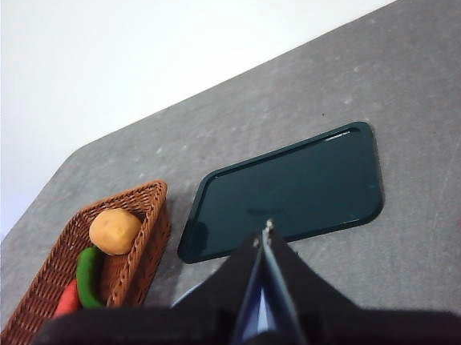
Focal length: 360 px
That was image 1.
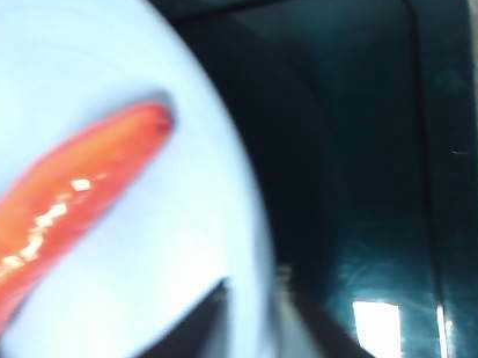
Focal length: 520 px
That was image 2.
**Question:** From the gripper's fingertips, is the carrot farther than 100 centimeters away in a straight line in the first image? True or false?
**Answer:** False.

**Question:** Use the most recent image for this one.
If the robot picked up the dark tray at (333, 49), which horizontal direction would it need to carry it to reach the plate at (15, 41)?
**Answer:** left

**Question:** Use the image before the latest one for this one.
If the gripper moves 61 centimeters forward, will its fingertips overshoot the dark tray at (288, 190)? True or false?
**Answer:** True.

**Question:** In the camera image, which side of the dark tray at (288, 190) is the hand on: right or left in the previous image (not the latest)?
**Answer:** left

